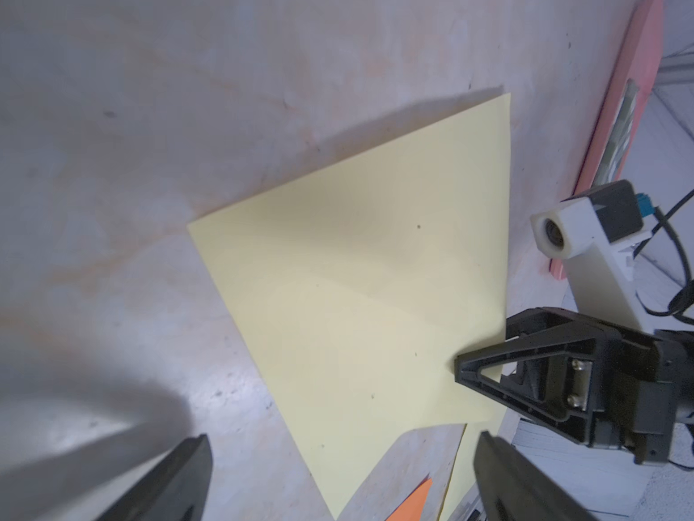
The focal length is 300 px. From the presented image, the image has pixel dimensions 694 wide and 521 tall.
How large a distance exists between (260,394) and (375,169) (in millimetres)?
94

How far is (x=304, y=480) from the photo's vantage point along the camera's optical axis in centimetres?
14.5

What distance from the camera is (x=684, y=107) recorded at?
0.506 metres

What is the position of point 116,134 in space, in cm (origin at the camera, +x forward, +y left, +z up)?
(6.3, 4.9, 2.5)

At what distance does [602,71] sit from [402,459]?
1.311 ft

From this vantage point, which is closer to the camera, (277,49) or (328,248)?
(277,49)

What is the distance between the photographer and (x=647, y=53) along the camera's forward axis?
15.06 inches

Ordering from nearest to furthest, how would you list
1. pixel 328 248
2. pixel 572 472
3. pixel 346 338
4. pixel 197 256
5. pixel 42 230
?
pixel 42 230 → pixel 197 256 → pixel 328 248 → pixel 346 338 → pixel 572 472

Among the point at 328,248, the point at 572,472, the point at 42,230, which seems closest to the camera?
the point at 42,230

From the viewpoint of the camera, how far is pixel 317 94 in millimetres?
96

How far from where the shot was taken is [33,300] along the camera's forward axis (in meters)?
0.059

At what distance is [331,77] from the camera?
98 mm

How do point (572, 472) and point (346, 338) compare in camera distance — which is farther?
point (572, 472)

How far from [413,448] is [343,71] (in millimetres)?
250

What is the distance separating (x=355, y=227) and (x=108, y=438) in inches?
3.95

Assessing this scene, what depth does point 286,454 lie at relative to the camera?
130 millimetres

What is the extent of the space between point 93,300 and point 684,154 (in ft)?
2.486

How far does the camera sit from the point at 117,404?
2.97 inches

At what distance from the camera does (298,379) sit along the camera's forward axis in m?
0.123

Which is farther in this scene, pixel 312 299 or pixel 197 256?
pixel 312 299

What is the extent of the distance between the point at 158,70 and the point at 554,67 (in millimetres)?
265

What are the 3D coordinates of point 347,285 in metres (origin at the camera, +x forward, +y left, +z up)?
(0.128, 0.000, -0.010)

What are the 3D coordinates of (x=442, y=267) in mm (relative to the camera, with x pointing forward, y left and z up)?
(179, -56, -4)
